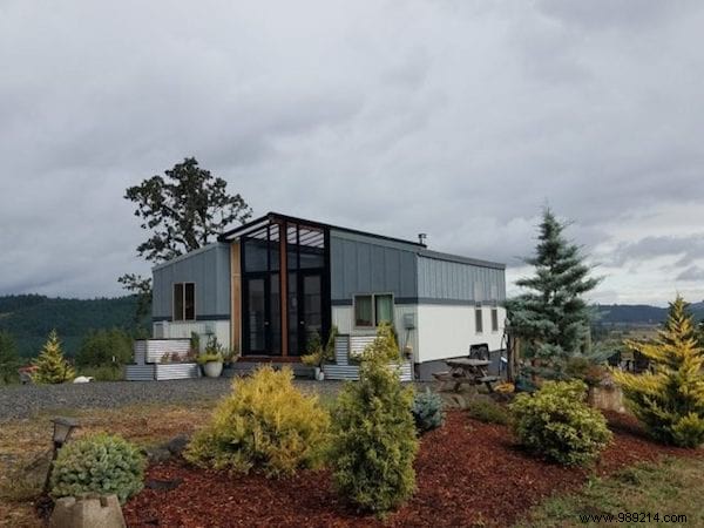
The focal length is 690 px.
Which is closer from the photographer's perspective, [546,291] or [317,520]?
[317,520]

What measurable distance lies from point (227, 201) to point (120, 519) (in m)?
27.0

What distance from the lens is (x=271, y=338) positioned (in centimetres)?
1933

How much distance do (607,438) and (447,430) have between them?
1.75 meters

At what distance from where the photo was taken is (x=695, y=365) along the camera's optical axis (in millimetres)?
9227

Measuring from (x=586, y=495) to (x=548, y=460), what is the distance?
109 centimetres

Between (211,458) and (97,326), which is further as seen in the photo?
(97,326)

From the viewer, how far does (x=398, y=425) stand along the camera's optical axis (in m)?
5.16

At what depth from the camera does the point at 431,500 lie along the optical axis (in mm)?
5512

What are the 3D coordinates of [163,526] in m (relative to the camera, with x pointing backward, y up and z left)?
(-4.65, -1.76, 1.27)

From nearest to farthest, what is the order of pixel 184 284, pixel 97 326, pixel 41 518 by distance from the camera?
1. pixel 41 518
2. pixel 184 284
3. pixel 97 326

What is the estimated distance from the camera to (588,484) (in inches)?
259

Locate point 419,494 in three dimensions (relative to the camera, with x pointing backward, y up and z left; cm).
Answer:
(-562, -188, -55)

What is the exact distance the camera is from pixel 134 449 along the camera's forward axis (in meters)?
5.32

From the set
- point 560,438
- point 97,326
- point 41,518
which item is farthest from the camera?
point 97,326

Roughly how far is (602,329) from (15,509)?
32.4ft

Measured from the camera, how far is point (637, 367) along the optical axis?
67.8 ft

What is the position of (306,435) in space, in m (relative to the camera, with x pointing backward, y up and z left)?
(-6.13, -1.52, 0.40)

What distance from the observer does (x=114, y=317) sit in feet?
222

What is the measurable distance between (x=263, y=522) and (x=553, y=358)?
7075 millimetres

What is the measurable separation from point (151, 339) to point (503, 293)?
1163 cm

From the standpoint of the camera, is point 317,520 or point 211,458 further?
point 211,458

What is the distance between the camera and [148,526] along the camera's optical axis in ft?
15.3
